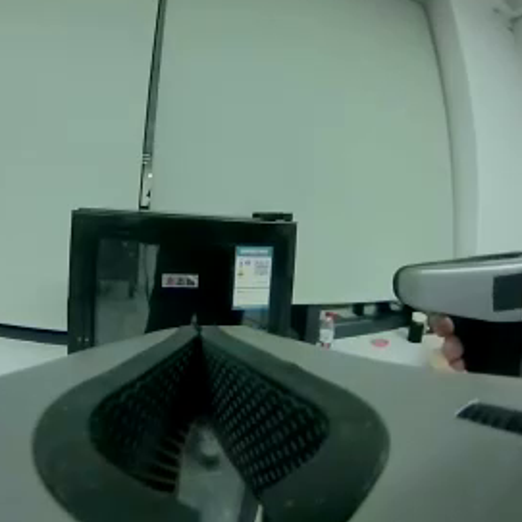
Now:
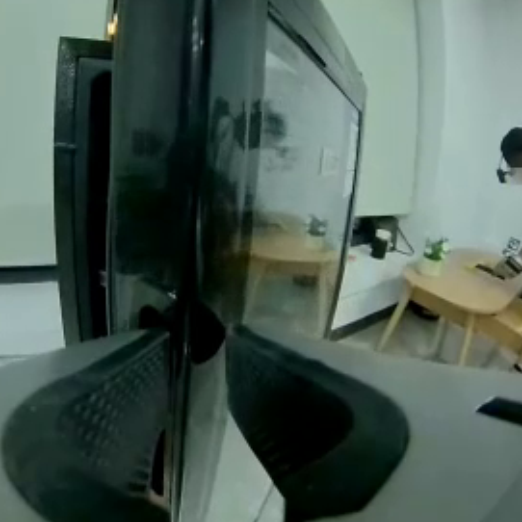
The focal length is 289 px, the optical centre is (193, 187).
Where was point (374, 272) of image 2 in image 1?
[409, 355]
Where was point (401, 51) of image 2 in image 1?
[430, 127]
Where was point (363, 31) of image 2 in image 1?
[385, 116]
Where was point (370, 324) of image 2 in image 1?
hidden
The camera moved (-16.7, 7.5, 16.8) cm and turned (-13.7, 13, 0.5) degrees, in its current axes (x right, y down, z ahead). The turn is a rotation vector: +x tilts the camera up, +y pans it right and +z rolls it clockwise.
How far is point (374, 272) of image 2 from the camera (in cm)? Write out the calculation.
Same point in image 1: (409, 355)
Lens distortion: too large to triangulate
Depth: about 132.3 cm
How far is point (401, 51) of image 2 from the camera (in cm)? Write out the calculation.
Same point in image 1: (430, 127)
Lens distortion: too large to triangulate
Depth: about 138.5 cm
